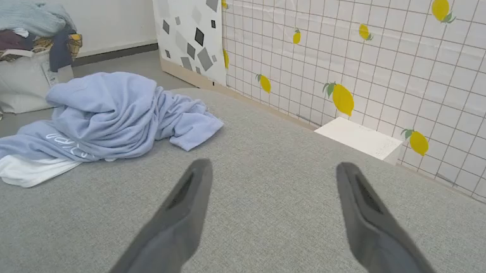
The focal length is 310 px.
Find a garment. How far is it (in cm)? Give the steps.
Pixel: (115, 114)
Opposite edges: (87, 76), (106, 159)
Size in pixels = sqrt((106 - 87)**2 + (159 - 76)**2) = 85 px
Actual size ~ 10.9 cm
Depth = focal length * actual size / size in pixels = 310 * 10.9 / 85 = 39.8 cm
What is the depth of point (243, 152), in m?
0.42
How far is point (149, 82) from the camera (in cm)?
41.8
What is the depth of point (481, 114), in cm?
74.2
